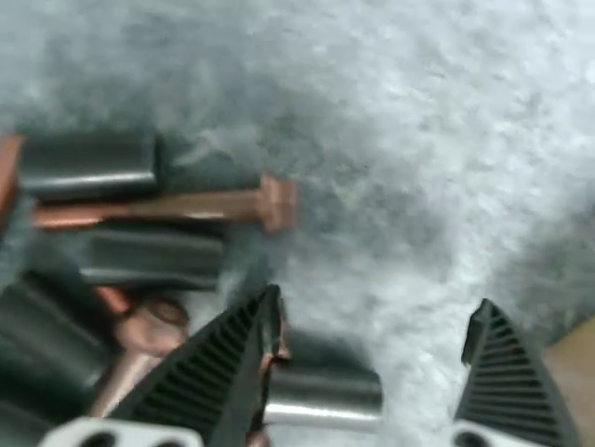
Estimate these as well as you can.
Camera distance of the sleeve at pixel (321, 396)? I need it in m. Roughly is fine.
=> It's 0.12 metres away.
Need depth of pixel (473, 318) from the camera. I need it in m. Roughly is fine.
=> That's 0.11 metres.
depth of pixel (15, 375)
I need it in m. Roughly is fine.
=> About 0.11 metres from the camera.
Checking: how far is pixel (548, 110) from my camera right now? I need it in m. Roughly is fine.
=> It's about 0.13 metres away.
